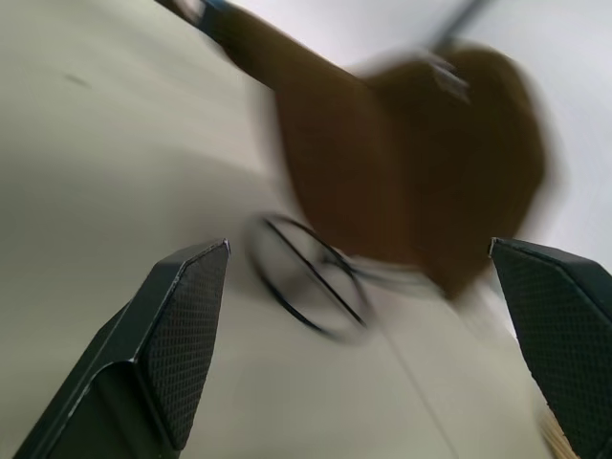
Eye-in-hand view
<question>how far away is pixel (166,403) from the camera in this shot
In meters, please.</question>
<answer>0.064 m</answer>
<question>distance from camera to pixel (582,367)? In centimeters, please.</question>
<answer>6.7 cm</answer>
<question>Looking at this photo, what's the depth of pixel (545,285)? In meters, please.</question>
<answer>0.077 m</answer>
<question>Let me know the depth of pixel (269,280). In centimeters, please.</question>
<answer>26.1 cm</answer>
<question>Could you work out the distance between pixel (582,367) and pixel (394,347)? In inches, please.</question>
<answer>10.1 in</answer>
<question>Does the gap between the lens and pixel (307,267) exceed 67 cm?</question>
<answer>no</answer>
